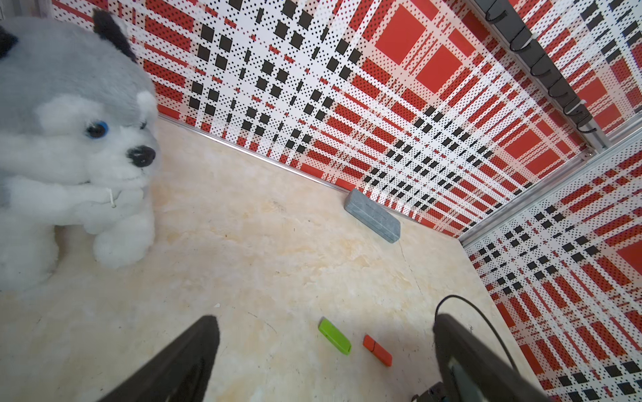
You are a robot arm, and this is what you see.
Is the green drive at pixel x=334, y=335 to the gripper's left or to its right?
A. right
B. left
A
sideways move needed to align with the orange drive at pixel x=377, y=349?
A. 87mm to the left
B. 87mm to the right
B
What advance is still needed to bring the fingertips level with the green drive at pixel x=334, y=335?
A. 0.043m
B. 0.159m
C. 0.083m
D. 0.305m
B
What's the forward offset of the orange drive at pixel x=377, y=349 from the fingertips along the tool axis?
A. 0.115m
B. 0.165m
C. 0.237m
B
